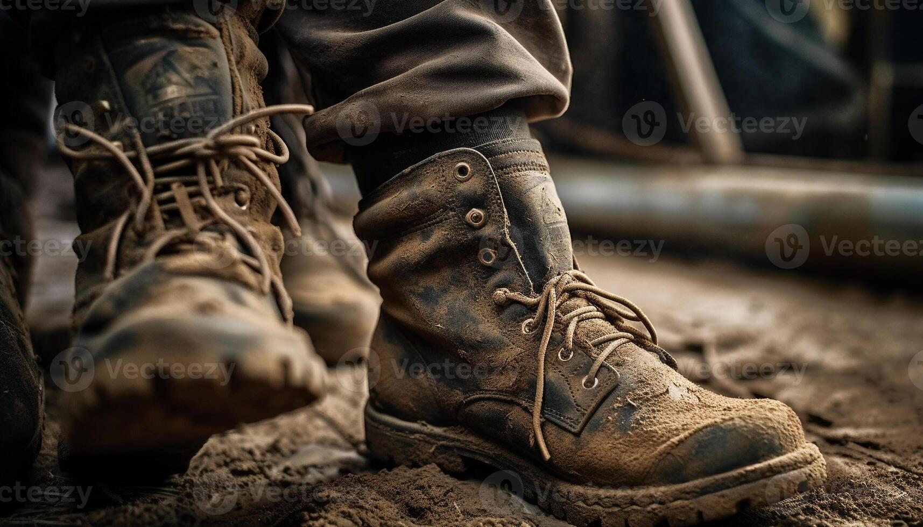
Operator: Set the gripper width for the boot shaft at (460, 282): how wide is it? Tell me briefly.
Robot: The boot shaft at (460, 282) is roughly 12.0 cm across.
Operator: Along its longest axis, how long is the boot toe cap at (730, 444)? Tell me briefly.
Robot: In real life, the boot toe cap at (730, 444) is about 8.9 cm long.
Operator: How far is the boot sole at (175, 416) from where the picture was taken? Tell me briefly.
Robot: The boot sole at (175, 416) is at a depth of 44.3 cm.
